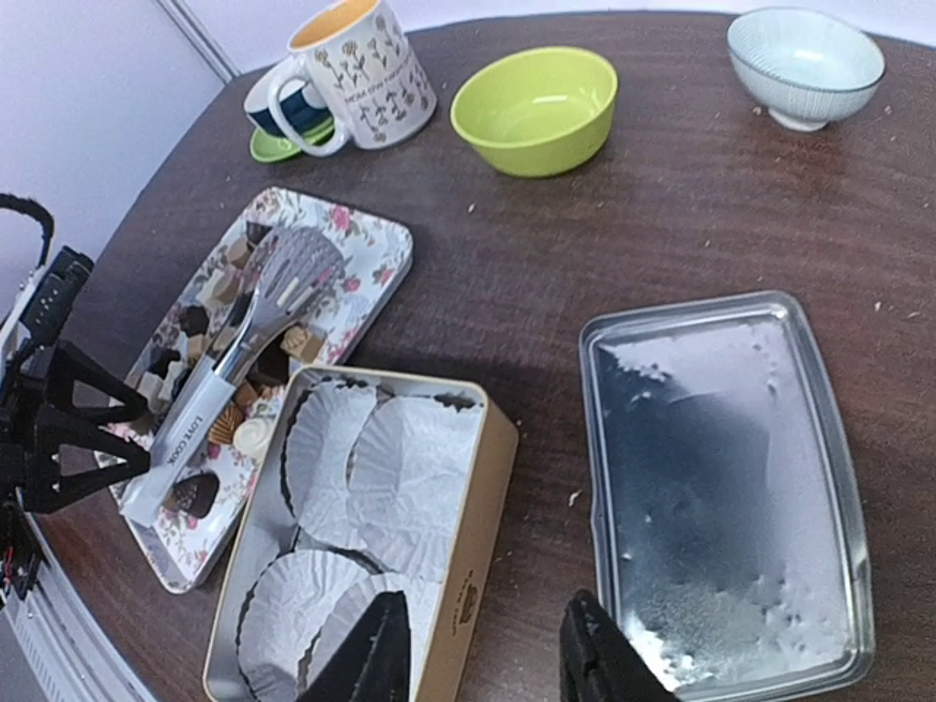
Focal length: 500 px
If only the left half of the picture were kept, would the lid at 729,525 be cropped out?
yes

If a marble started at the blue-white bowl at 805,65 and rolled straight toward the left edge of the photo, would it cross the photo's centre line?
yes

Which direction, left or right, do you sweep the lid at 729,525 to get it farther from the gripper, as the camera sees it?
right

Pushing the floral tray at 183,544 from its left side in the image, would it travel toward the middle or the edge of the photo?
the middle

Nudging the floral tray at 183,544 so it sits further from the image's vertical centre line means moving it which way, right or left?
left

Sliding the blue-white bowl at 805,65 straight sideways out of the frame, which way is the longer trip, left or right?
left

